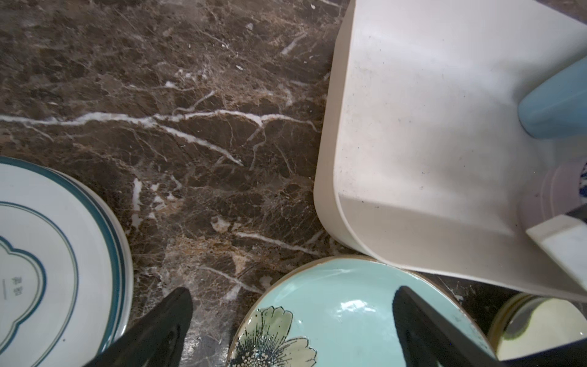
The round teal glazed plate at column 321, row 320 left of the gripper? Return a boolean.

false

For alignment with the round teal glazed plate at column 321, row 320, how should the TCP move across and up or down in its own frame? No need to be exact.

0.03 m right / 0.09 m down

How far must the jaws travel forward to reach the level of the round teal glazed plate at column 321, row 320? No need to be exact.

0.05 m

